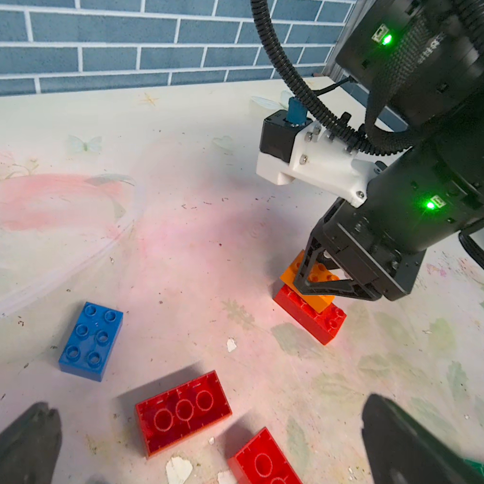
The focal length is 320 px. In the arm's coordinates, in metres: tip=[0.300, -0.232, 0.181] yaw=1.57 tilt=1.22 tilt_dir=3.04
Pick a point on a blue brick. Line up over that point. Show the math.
Blue brick: pixel (84, 358)
Spot straight below the gripper: (146, 479)
Gap right in the image ~ -0.056 m
Gap up in the image ~ 0.065 m
Image right, in the arm's axes = (cos(yaw), sin(yaw)) = (cos(1.57), sin(1.57)) = (0.001, 1.000)
Image up, in the arm's axes = (-sin(yaw), cos(yaw)) = (-1.000, 0.001)
Move = gap right * image right + gap up * image up = -0.056 * (0.001, 1.000) + 0.065 * (-1.000, 0.001) = (-0.065, -0.056) m
New position = tip + move = (0.300, -0.232) + (-0.065, -0.056) = (0.235, -0.288) m
Distance to move = sqrt((-0.065)**2 + (-0.056)**2) = 0.086 m
Already lined up (within 0.02 m)? 0.086 >= 0.02, so no
